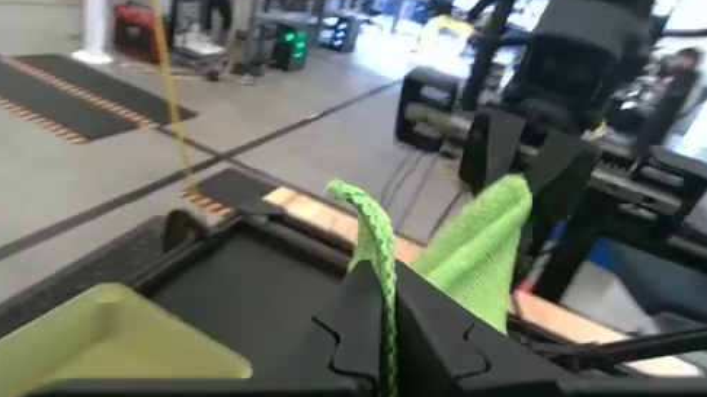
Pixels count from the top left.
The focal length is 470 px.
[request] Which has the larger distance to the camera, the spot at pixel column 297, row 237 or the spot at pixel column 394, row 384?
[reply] The spot at pixel column 297, row 237.
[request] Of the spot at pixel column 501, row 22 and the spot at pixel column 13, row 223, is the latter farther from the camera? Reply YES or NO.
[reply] YES.
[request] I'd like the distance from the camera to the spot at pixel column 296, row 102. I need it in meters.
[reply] 4.67 m.
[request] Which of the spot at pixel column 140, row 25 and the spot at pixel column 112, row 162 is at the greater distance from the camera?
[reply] The spot at pixel column 140, row 25.
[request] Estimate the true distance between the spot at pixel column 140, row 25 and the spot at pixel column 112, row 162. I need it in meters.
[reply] 2.59 m.
